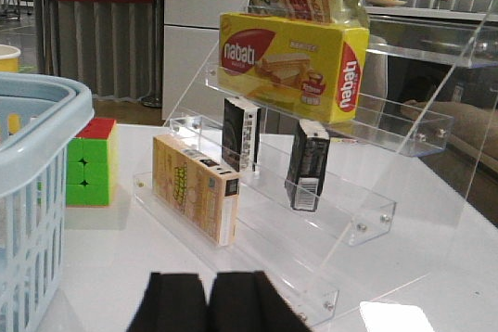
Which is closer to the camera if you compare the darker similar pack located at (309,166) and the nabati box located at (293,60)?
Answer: the darker similar pack
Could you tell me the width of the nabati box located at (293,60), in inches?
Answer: 3.6 inches
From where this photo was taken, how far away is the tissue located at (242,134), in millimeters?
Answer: 491 millimeters
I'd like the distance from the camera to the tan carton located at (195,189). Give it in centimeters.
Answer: 50.9 centimeters
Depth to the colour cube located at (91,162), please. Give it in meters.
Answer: 0.551 meters
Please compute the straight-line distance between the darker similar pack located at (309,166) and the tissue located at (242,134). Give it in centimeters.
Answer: 10.3 centimeters
